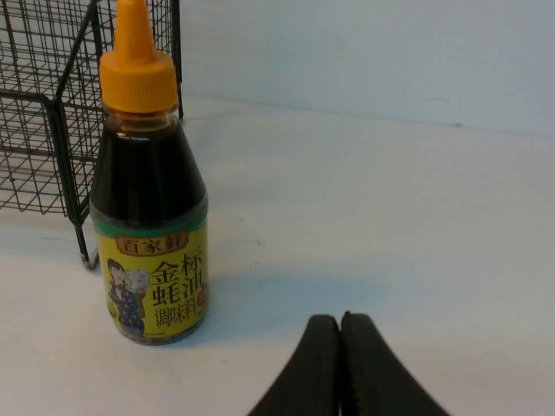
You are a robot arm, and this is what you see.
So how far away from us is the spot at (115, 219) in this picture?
I'd say 260 millimeters.

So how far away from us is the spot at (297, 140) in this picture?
I'd say 528 millimeters.

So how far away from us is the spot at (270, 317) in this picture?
I'd say 335 millimeters.

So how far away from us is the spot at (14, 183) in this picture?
I'd say 433 millimeters.

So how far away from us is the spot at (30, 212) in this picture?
I'd say 407 millimeters.

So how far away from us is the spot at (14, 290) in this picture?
I'd say 343 millimeters.

